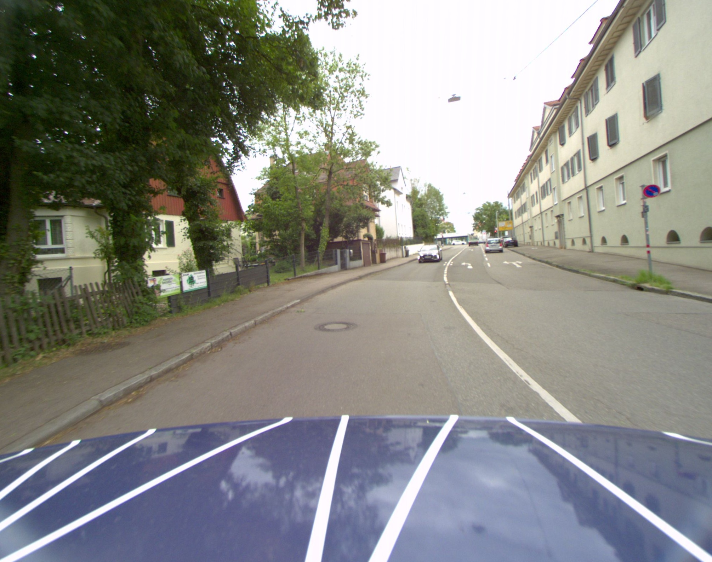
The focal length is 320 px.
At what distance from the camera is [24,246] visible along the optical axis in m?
4.96

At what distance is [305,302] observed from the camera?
31.1 ft

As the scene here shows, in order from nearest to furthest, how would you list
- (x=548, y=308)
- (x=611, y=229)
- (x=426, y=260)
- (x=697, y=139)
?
(x=548, y=308) → (x=697, y=139) → (x=611, y=229) → (x=426, y=260)

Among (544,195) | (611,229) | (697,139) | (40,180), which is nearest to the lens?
(40,180)

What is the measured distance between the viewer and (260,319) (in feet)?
24.0

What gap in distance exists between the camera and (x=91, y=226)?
1468 cm

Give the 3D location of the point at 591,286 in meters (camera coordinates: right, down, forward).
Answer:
(8.28, 0.15, 11.70)

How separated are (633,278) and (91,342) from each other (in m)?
15.4

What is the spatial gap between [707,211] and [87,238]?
23.8 meters

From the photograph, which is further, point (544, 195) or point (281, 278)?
point (544, 195)

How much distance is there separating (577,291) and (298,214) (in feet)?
51.1

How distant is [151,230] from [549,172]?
114 feet

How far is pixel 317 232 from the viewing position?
2251cm

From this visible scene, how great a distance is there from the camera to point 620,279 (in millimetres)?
11480

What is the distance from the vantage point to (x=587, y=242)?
75.2 feet

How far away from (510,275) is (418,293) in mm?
6950

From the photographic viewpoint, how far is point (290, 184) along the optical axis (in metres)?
18.5

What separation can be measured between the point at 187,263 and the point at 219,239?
9.66 meters

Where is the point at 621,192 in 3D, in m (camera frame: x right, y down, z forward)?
(13.60, -4.57, 16.66)

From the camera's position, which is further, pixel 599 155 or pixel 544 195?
pixel 544 195

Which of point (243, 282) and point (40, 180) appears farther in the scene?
point (243, 282)

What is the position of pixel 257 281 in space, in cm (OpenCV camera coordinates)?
(-380, -3, 1237)

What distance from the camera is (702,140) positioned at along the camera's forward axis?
1025 centimetres
